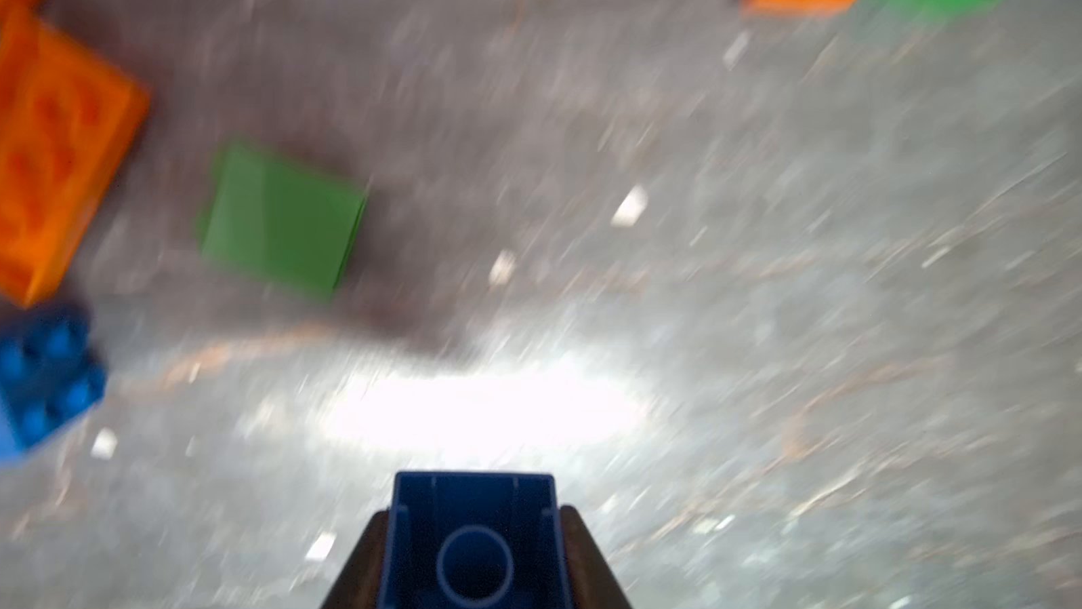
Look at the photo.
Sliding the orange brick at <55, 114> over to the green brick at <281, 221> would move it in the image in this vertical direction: down.
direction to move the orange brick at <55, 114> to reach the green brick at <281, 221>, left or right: right
